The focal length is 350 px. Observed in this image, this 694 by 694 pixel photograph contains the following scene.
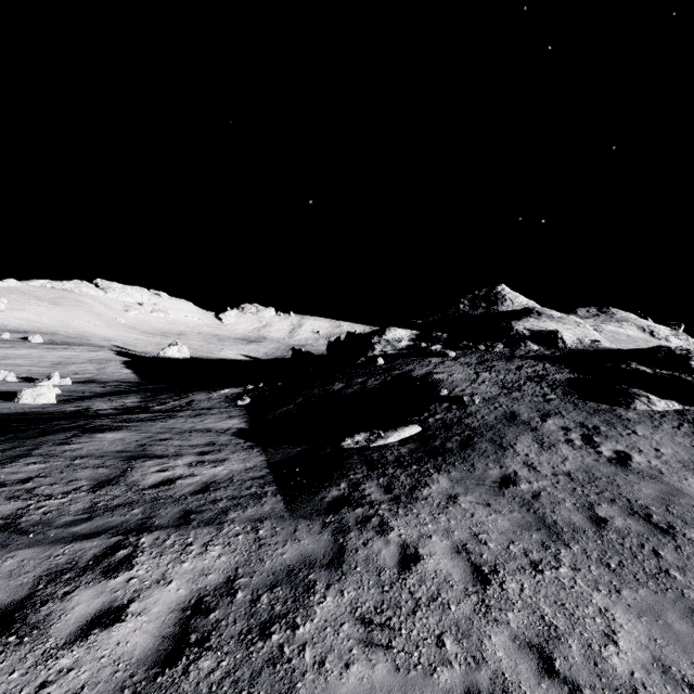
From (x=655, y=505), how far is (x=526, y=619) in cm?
519

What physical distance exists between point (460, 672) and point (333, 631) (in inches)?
56.5

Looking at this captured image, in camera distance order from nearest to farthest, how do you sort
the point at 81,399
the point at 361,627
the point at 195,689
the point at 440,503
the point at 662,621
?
1. the point at 195,689
2. the point at 361,627
3. the point at 662,621
4. the point at 440,503
5. the point at 81,399

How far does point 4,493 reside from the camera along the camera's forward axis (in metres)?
6.77

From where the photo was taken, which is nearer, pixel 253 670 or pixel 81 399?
pixel 253 670

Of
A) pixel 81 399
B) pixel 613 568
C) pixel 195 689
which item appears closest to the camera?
pixel 195 689

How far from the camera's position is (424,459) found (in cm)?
988

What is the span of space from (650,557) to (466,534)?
2913 mm

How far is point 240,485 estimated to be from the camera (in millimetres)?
8234

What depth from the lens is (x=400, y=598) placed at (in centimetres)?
469

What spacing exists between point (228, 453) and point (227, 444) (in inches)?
53.2

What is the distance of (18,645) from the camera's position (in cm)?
382

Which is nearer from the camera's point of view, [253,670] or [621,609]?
[253,670]

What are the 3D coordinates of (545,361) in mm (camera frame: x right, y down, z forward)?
(13315, 980, 23219)

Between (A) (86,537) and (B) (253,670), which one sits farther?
(A) (86,537)

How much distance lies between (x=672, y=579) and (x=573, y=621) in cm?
220

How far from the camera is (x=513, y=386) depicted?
697 inches

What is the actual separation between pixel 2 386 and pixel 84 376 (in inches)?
537

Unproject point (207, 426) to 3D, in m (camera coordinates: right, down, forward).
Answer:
(-5.90, 3.37, 14.69)

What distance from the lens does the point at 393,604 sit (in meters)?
4.57

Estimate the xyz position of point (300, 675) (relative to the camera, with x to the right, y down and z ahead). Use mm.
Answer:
(-480, 3419, 3617)

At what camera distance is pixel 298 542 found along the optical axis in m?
5.74

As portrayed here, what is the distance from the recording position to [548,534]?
638 centimetres
